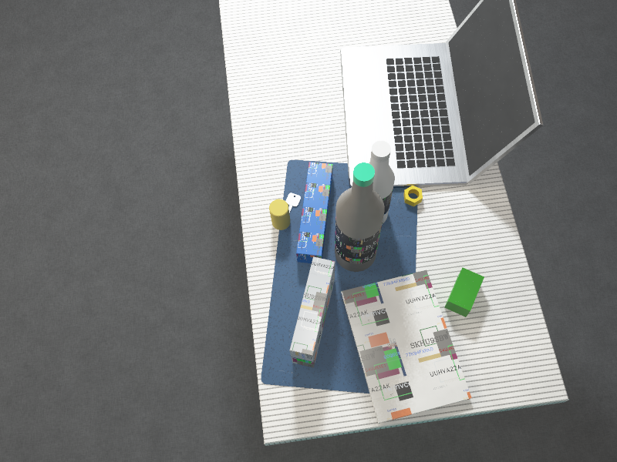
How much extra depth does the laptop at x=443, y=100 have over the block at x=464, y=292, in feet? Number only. 0.6
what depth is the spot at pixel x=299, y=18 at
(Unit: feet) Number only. 4.5
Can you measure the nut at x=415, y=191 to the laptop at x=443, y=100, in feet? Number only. 0.7
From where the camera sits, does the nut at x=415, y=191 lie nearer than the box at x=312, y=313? No.
